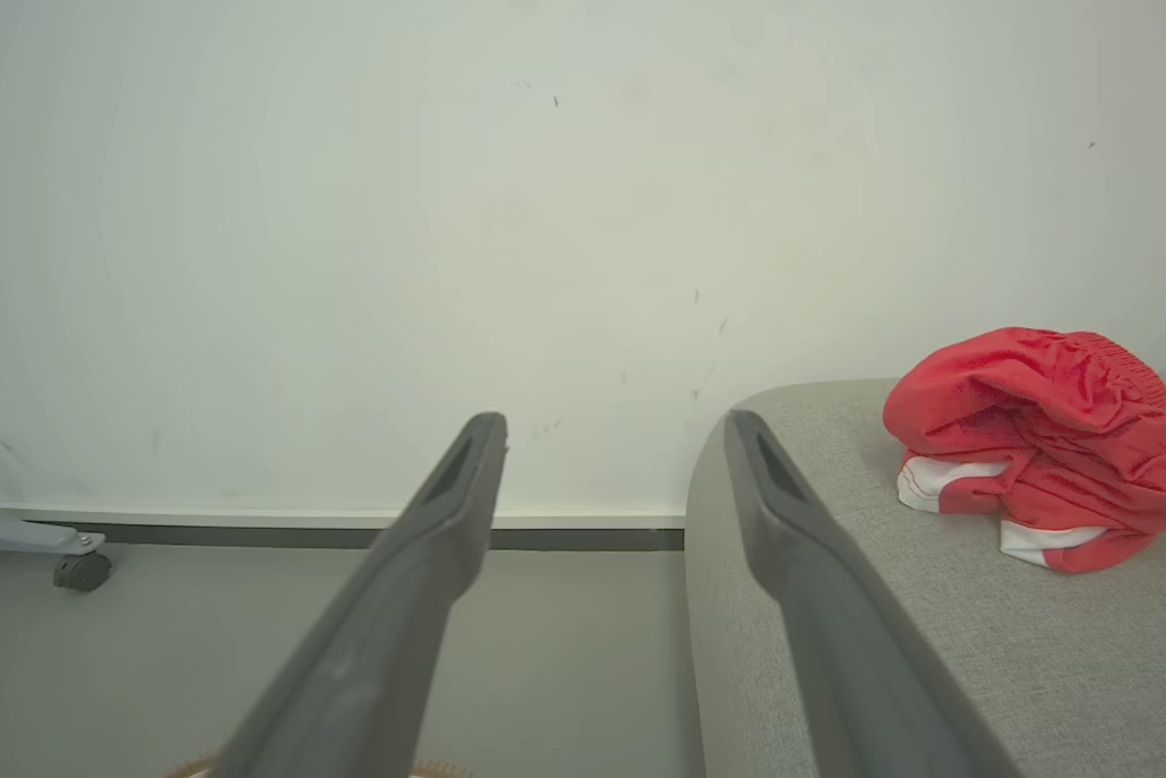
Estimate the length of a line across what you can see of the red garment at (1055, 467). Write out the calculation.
Physical size ≈ 12.4 cm
Opposite edges: (1018, 535), (1123, 348)
Size in the image = √((1123 - 1018)² + (535 - 348)²) = 214 px
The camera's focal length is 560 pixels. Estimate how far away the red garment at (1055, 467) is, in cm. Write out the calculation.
Depth = focal length · physical size / size in the image = 560 · 12.4 / 214 = 32.4 cm
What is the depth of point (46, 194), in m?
0.628
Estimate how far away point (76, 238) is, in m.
0.652
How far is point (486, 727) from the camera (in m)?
0.601
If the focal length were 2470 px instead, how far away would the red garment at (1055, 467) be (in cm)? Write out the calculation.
Depth = focal length · physical size / size in the image = 2470 · 12.4 / 214 = 143.1 cm
